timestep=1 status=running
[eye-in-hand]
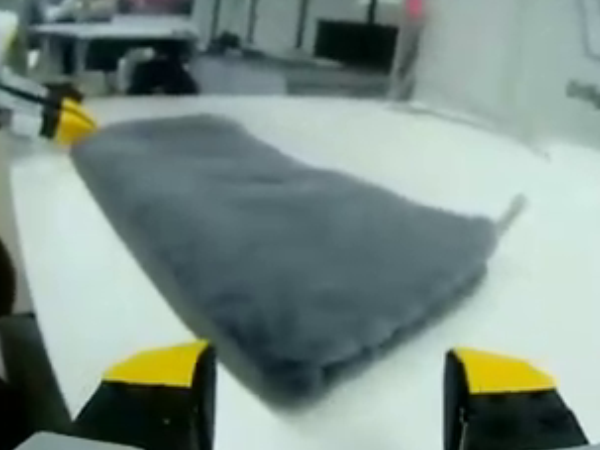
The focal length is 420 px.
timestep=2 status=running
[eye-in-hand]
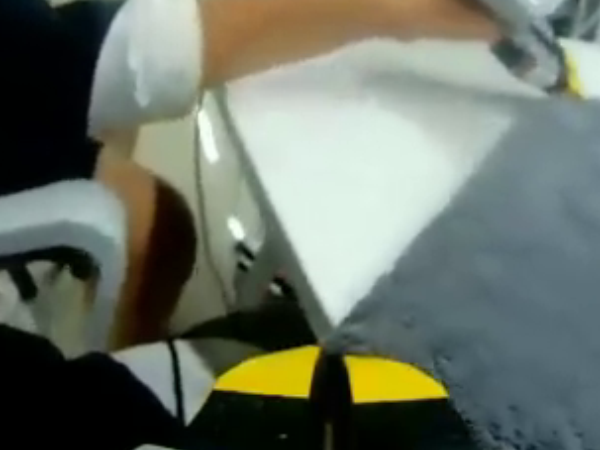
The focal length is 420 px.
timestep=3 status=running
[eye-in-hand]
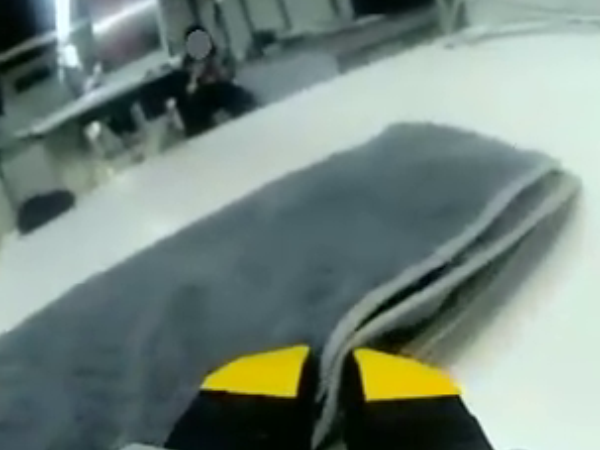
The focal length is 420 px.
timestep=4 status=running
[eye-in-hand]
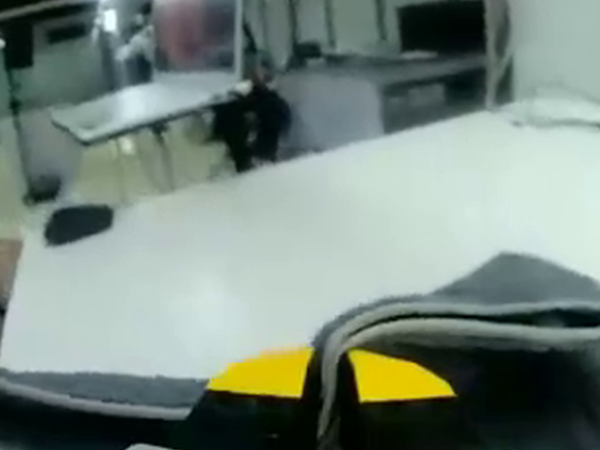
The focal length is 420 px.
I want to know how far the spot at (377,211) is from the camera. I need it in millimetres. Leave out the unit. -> 463
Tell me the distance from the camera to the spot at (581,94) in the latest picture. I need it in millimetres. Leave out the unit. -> 2091
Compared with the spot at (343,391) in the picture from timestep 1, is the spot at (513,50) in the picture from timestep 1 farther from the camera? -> yes
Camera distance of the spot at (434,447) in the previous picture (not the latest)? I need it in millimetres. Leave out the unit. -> 70
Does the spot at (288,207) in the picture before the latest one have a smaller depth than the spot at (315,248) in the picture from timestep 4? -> yes
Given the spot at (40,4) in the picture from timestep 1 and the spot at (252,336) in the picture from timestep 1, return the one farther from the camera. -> spot at (40,4) in the picture from timestep 1
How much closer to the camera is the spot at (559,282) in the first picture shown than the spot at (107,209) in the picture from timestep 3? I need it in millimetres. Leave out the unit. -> 203
